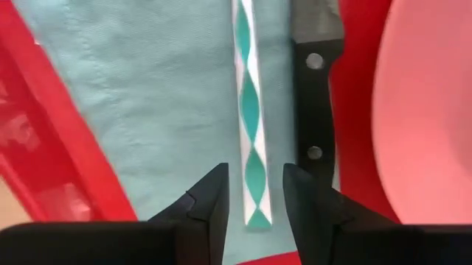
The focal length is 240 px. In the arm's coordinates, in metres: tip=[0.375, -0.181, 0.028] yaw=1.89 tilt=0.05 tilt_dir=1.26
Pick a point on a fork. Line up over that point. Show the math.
Fork: pixel (249, 110)
Spot straight below the gripper: (257, 164)
Error right in the picture ≈ -0.004 m
Error up in the picture ≈ 0.028 m
Picture right, in the arm's axes = (cos(yaw), sin(yaw)) = (cos(1.89), sin(1.89)) = (-0.314, 0.949)
Picture up, in the arm's axes = (-sin(yaw), cos(yaw)) = (-0.949, -0.314)
Move = error right · picture right + error up · picture up = -0.004 · (-0.314, 0.949) + 0.028 · (-0.949, -0.314) = (-0.025, -0.013) m
Target = tip + move = (0.375, -0.181) + (-0.025, -0.013) = (0.350, -0.194) m
Length of the move = √((-0.025)² + (-0.013)²) = 0.028 m
Lined up to begin with (within 0.02 m)? 0.028 ≥ 0.02, so no
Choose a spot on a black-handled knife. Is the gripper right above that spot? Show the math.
Black-handled knife: pixel (314, 110)
Spot straight below the gripper: (257, 164)
Error right in the picture ≈ 0.024 m
Error up in the picture ≈ 0.029 m
Picture right, in the arm's axes = (cos(yaw), sin(yaw)) = (cos(1.89), sin(1.89)) = (-0.314, 0.949)
Picture up, in the arm's axes = (-sin(yaw), cos(yaw)) = (-0.949, -0.314)
Move = error right · picture right + error up · picture up = 0.024 · (-0.314, 0.949) + 0.029 · (-0.949, -0.314) = (-0.035, 0.014) m
Target = tip + move = (0.375, -0.181) + (-0.035, 0.014) = (0.340, -0.167) m
Length of the move = √((-0.035)² + 0.014²) = 0.038 m
Lined up (within 0.02 m)? 0.038 ≥ 0.02, so no
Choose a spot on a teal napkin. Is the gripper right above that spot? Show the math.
Teal napkin: pixel (154, 96)
Spot straight below the gripper: (257, 164)
Error right in the picture ≈ -0.050 m
Error up in the picture ≈ 0.032 m
Picture right, in the arm's axes = (cos(yaw), sin(yaw)) = (cos(1.89), sin(1.89)) = (-0.314, 0.949)
Picture up, in the arm's axes = (-sin(yaw), cos(yaw)) = (-0.949, -0.314)
Move = error right · picture right + error up · picture up = -0.050 · (-0.314, 0.949) + 0.032 · (-0.949, -0.314) = (-0.015, -0.057) m
Target = tip + move = (0.375, -0.181) + (-0.015, -0.057) = (0.360, -0.238) m
Length of the move = √((-0.015)² + (-0.057)²) = 0.059 m
Lined up (within 0.02 m)? 0.059 ≥ 0.02, so no
